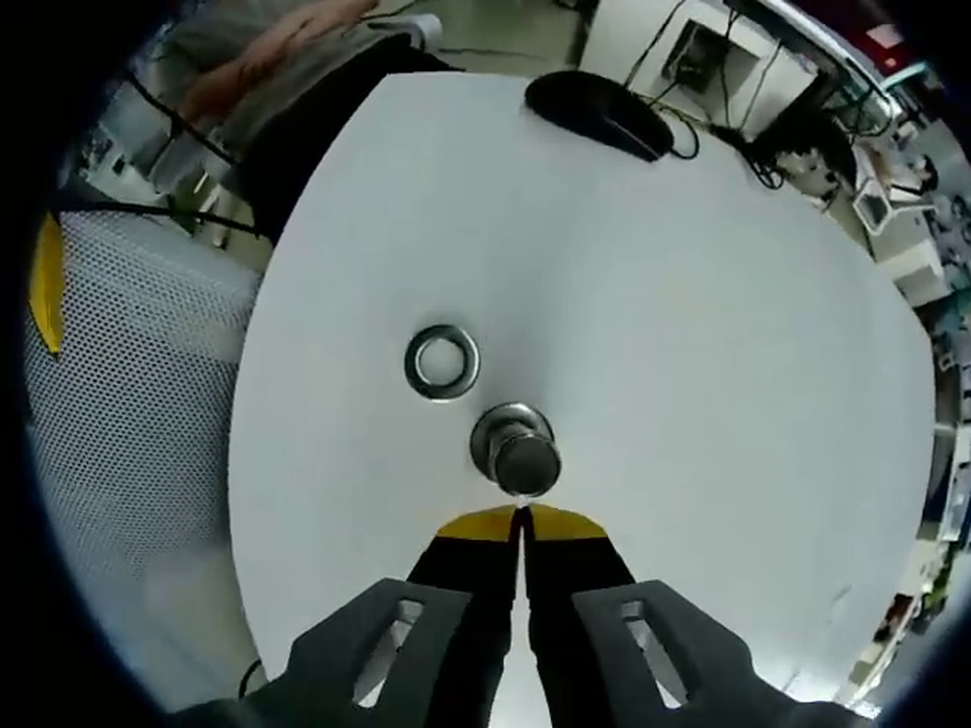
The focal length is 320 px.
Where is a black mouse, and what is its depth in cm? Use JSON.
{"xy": [581, 102], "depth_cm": 15.8}
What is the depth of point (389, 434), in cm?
14.5
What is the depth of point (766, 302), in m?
0.172
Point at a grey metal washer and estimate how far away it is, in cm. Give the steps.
Location: (440, 393)
Edge pixels: (404, 363), (480, 363)
Span in the image = 480 − 404 = 76 px
True span ≈ 3.7 cm
Distance from the camera = focal length × true span ÷ span in the image = 320 × 3.7 ÷ 76 = 15.6 cm
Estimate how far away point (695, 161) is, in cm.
18.7
